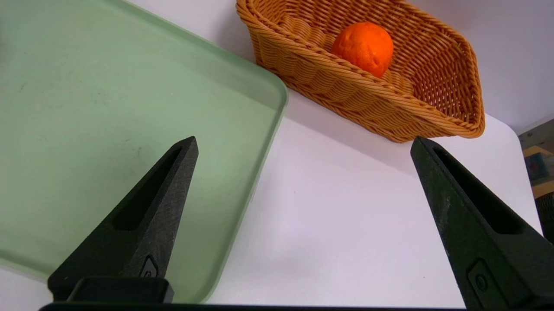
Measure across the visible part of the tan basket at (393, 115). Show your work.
Real size ≈ 25.7 cm
Opposite edges: (271, 71), (477, 71)
Apparent size = 477 − 271 = 206 px
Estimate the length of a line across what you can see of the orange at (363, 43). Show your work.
Real size ≈ 6.6 cm
Opposite edges: (341, 32), (391, 58)
Apparent size = √((391 − 341)² + (58 − 32)²) = 56 px
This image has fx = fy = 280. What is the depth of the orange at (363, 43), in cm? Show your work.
Depth = focal length × real size ÷ apparent size = 280 × 6.6 ÷ 56 = 33.0 cm
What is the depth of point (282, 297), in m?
0.235
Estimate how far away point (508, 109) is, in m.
0.466
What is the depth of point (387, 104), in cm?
29.3
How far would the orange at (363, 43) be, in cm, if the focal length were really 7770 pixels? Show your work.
Depth = focal length × real size ÷ apparent size = 7770 × 6.6 ÷ 56 = 915.8 cm
